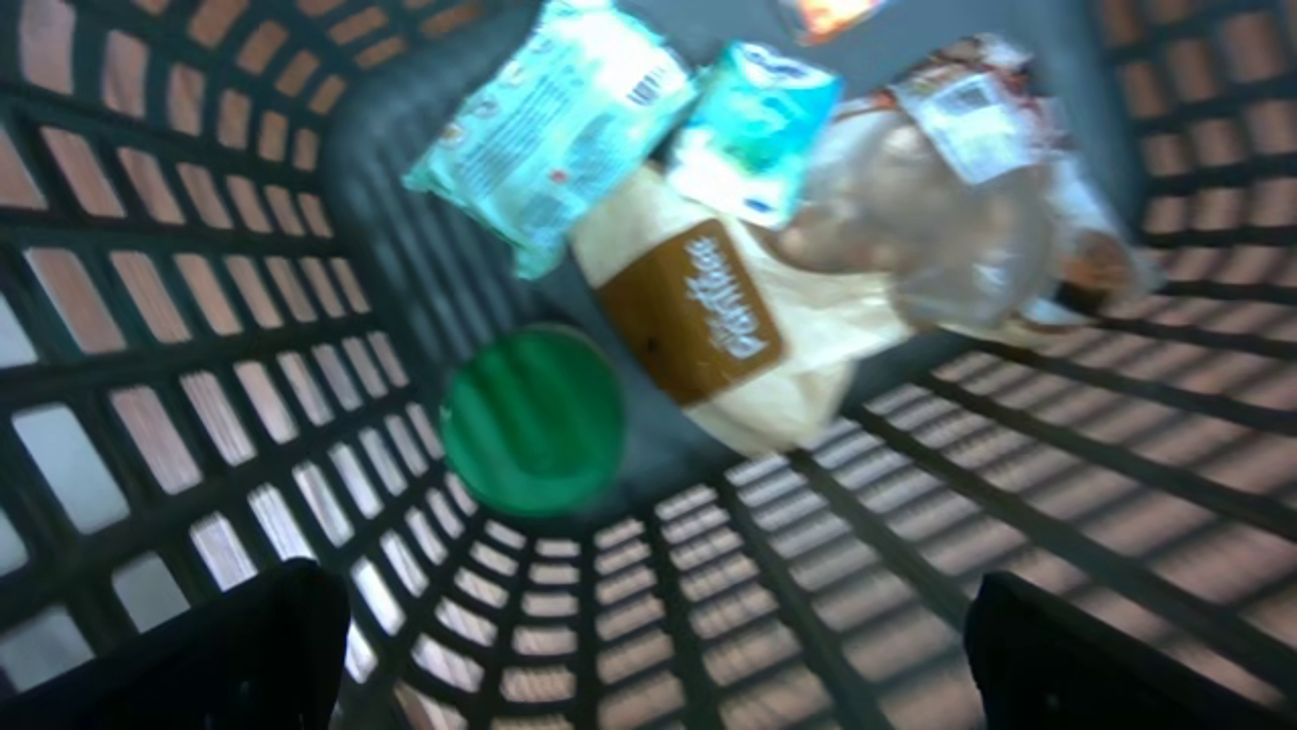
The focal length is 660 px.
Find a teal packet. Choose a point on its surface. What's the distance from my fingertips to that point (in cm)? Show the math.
Where the fingertips would meet: at (644, 600), depth ≈ 9.5 cm
Teal packet: at (556, 130), depth ≈ 28.1 cm
Ahead = object depth − fingertip depth = 28.1 − 9.5 = 18.6 cm
Right of the fingertips ≈ -3.9 cm
Down from the fingertips ≈ -13.5 cm
Distance = √(ahead² + right² + down²) = √(18.6² + (-3.9)² + (-13.5)²) = 23.3 cm
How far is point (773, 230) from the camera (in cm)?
27.9
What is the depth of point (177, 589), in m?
0.143
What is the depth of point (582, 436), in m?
0.238
